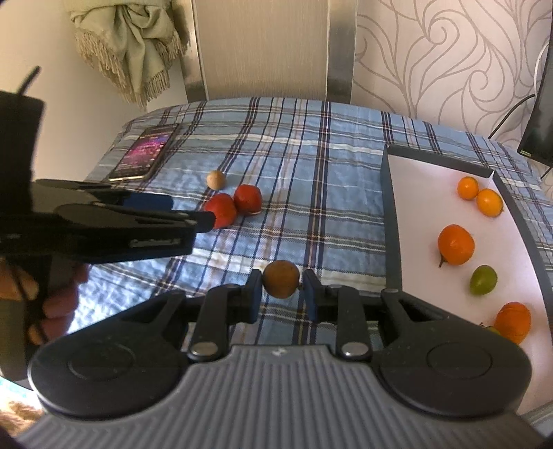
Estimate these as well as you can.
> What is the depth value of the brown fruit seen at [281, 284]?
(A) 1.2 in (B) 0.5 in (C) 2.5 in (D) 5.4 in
D
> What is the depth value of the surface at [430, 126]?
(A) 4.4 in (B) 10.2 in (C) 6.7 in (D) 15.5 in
D
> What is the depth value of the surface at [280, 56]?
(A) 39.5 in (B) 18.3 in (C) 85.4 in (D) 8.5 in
B
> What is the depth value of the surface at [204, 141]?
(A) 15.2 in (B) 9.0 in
A
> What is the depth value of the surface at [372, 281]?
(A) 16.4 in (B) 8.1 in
B
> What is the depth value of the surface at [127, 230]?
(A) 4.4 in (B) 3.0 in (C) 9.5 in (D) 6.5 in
A
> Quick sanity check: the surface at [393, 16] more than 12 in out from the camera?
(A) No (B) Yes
B
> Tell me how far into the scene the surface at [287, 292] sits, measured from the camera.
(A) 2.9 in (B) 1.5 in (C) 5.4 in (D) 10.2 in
C
